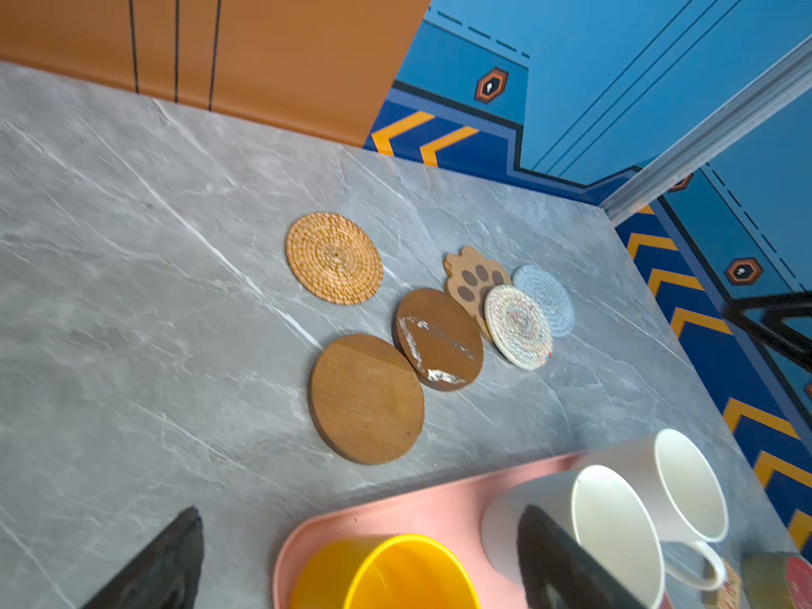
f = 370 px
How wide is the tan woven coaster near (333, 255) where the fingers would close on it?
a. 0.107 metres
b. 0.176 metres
a
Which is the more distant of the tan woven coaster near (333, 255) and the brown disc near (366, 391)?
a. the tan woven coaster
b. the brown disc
a
